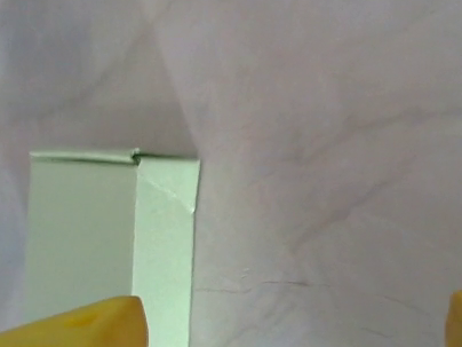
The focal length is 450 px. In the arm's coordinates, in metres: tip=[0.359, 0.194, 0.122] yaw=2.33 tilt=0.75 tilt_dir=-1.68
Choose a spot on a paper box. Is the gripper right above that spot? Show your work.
Paper box: at (111, 213)
Where the gripper would land: (432, 251)
Error right in the picture ~ -0.160 m
Error up in the picture ~ 0.015 m
Picture right, in the arm's axes = (cos(yaw), sin(yaw)) = (cos(2.33), sin(2.33)) = (-0.688, 0.725)
Picture up, in the arm's axes = (-sin(yaw), cos(yaw)) = (-0.725, -0.688)
Move = error right * picture right + error up * picture up = -0.160 * (-0.688, 0.725) + 0.015 * (-0.725, -0.688) = (0.099, -0.126) m
Goal = tip + move = (0.359, 0.194) + (0.099, -0.126) = (0.458, 0.068) m
Distance to move = sqrt(0.099**2 + (-0.126)**2) = 0.160 m
Lined up (within 0.02 m)? 0.160 >= 0.02, so no
